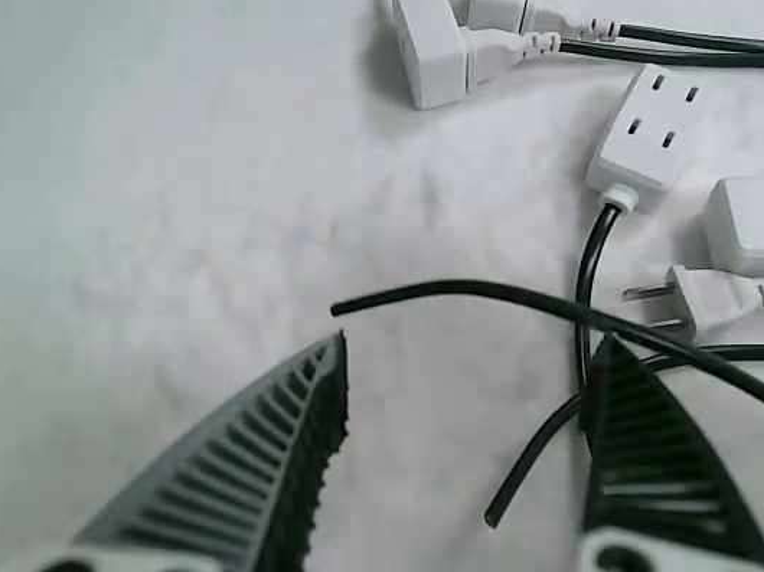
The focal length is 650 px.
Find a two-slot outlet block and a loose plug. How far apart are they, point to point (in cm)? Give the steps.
Two-slot outlet block: at (652, 130), depth ~ 22.2 cm
Loose plug: at (715, 301), depth ~ 19.8 cm
Difference across the image ~ 5.6 cm
Depth difference = 22.2 - 19.8 = 2.4 cm
Total distance = sqrt(difference across the image**2 + depth difference**2) = sqrt(5.6**2 + 2.4**2) = 6.1 cm
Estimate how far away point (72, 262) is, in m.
0.246
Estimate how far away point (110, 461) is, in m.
0.208
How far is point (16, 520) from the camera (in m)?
0.202
